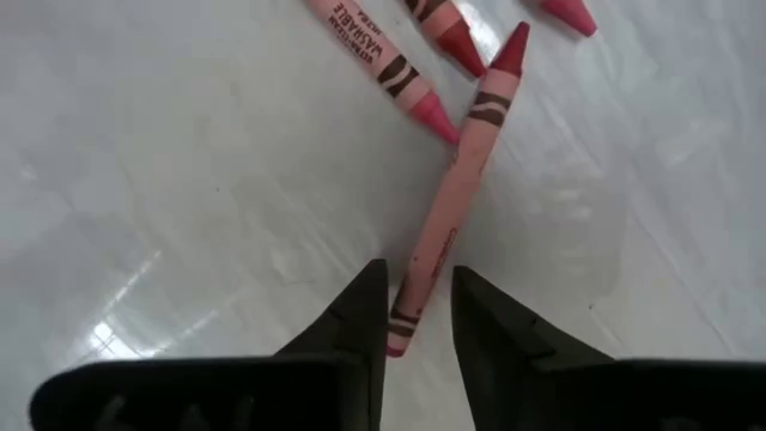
Suppose the image is rotated so its left edge becomes the top edge. Would the red crayon at (365, 37) be above or below the pink-red crayon at (485, 120)?
[1] below [2] above
2
To push the red crayon at (365, 37) away from the pink-red crayon at (485, 120), which side of the red crayon at (365, 37) does my hand go on, left or right, from the camera's view?
[1] left [2] right
2
Ranking the objects by how close they appear to the image's bottom edge, closest first, does the red crayon at (365, 37) rank above the pink-red crayon at (485, 120)?
[1] no [2] yes
1
